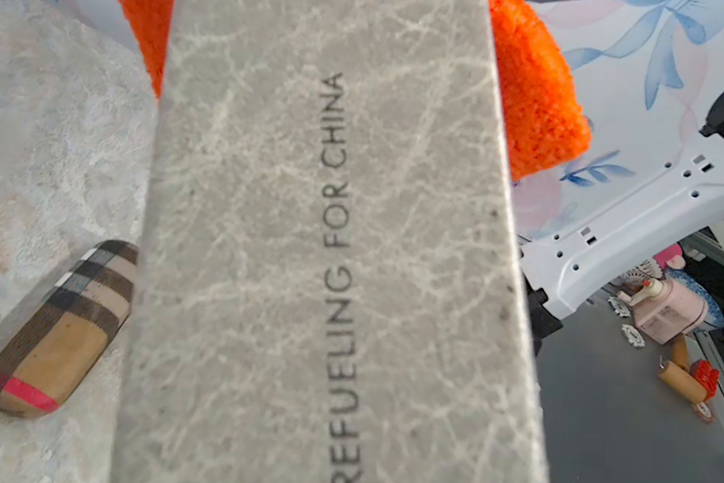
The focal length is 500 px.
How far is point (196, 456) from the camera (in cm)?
7.0
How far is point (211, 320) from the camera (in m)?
0.077
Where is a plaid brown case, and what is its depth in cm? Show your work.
Location: (51, 354)
Opposite edges: (41, 306), (101, 354)
Size in pixels = sqrt((101 - 41)**2 + (354 - 306)**2) = 77 px
Real size ~ 5.9 cm
Depth = focal length * real size / size in pixels = 500 * 5.9 / 77 = 38.3 cm
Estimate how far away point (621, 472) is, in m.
0.593
